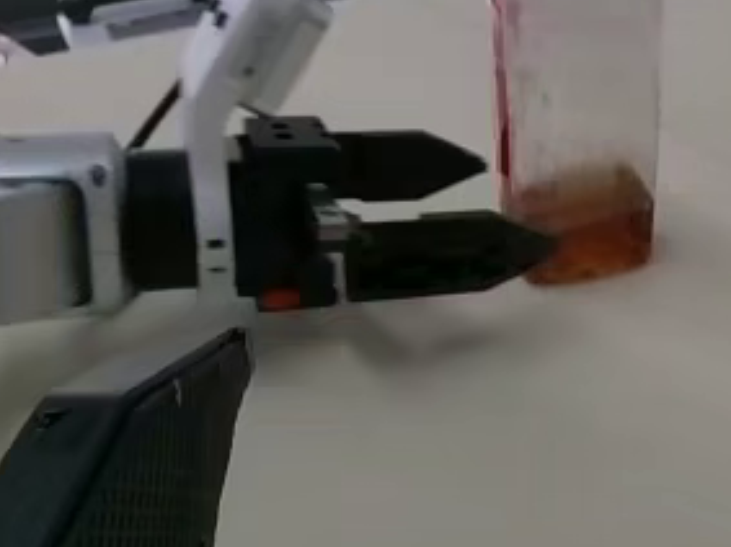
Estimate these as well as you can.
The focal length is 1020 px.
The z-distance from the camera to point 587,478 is 30.7 cm.
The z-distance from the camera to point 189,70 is 32.9 cm.
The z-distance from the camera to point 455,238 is 35.2 cm.
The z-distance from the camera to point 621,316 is 38.2 cm.
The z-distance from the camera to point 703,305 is 38.0 cm.
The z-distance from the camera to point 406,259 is 34.9 cm.
